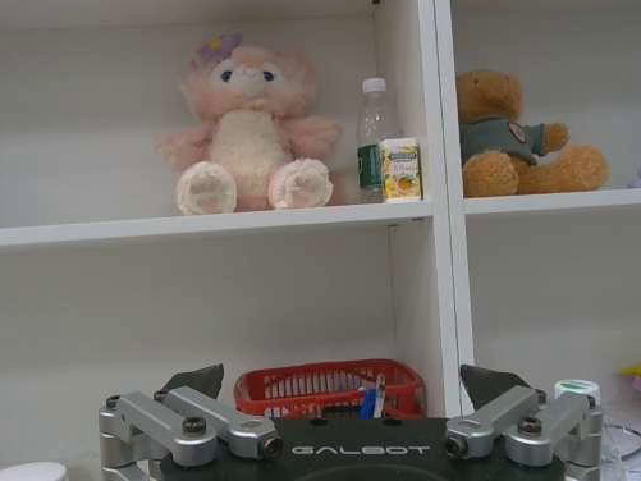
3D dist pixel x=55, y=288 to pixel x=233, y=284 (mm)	274
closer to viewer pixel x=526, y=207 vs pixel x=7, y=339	pixel x=526, y=207
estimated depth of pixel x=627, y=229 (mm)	848
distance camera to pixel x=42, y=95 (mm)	778
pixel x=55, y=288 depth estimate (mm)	772
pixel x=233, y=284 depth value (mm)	794
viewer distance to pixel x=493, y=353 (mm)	829
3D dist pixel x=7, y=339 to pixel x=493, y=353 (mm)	776
